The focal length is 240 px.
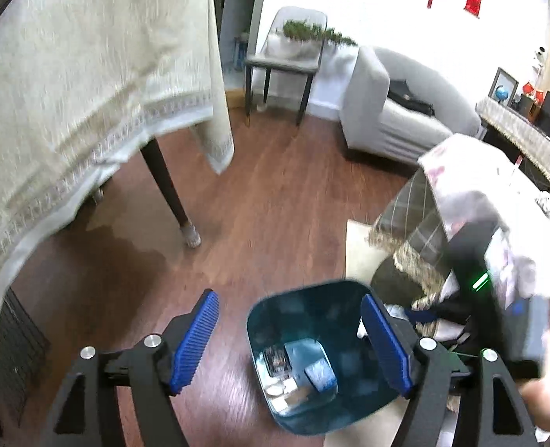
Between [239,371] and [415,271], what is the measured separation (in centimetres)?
46.0

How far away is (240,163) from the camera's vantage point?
1.085m

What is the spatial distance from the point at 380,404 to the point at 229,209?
76.7cm

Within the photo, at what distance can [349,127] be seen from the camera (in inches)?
44.85

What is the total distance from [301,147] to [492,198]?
3.703 feet

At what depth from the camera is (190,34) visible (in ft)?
0.915

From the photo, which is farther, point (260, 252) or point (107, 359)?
point (260, 252)

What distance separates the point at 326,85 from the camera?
1492 millimetres

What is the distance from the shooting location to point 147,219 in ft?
2.596

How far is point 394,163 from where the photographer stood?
1.310m

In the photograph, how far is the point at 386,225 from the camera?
0.441 m

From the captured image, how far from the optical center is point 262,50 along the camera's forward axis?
4.130 ft

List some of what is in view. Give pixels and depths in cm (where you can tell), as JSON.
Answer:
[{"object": "beige cloth", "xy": [75, 109]}, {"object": "grey sofa", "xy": [400, 109], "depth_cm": 100.9}, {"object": "dark teal trash bin", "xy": [290, 312], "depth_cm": 43.2}]

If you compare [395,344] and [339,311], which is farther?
[339,311]

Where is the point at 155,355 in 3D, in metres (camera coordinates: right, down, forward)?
(-0.042, 0.044, 0.066)

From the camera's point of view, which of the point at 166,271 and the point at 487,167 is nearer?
the point at 487,167

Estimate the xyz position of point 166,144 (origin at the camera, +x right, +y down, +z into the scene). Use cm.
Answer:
(-59.2, -43.1, 116.2)

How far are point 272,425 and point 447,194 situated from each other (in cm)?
58.8
